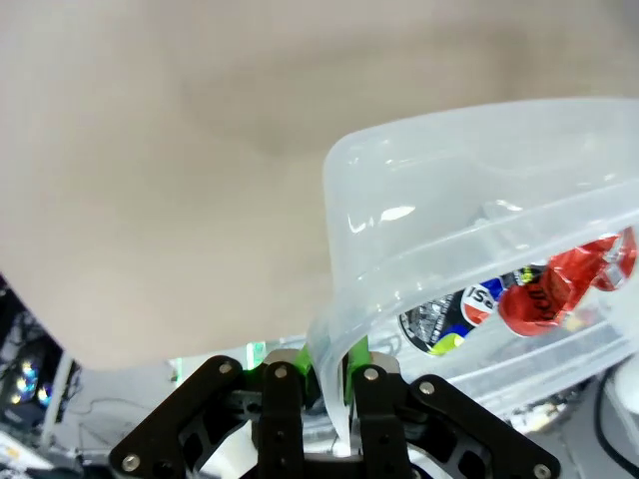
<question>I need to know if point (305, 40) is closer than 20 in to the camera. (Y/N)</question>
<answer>Y.</answer>
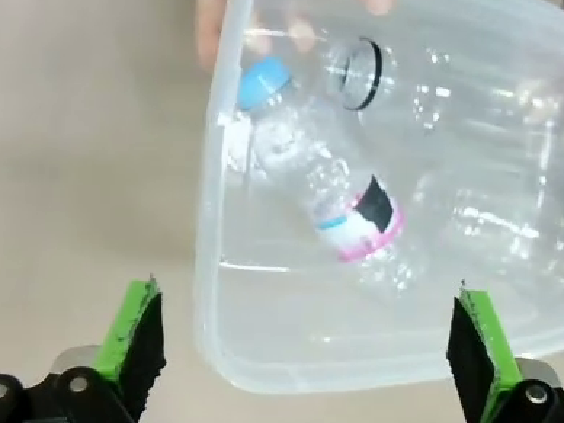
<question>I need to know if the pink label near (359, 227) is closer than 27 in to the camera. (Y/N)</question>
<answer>Y.</answer>
